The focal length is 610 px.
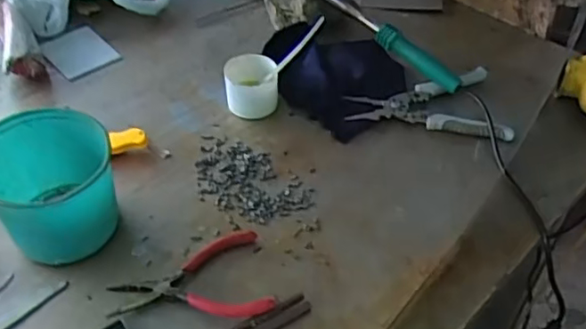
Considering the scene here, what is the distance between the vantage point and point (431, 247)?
623mm

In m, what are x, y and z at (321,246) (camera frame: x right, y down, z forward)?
(0.029, 0.083, 0.621)

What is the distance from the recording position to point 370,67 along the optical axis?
0.794 m

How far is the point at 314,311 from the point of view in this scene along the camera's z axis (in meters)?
0.566

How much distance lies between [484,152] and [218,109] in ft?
1.070

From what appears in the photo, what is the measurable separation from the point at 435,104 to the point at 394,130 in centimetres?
6.7

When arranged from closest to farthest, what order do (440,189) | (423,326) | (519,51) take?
(423,326), (440,189), (519,51)

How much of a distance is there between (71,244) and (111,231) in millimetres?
40

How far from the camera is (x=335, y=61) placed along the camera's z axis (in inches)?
31.56

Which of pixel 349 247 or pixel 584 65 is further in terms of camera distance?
pixel 584 65

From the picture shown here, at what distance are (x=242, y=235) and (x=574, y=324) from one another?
3.630 ft

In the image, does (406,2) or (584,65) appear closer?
(584,65)

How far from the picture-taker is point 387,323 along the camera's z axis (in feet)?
1.851

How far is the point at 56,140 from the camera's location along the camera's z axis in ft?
2.028

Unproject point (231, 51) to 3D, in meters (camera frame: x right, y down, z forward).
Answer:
(-0.085, -0.157, 0.845)

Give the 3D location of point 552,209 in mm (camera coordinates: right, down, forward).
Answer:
(285, 49, 674)

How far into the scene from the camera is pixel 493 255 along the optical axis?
0.616 meters

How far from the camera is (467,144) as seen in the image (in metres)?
0.729

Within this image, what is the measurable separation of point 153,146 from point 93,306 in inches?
8.60

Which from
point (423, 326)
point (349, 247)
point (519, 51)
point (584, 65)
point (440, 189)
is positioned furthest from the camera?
point (519, 51)

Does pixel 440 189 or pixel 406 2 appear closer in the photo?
pixel 440 189

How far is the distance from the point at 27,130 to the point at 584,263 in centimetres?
140.6

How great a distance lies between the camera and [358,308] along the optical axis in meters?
0.574
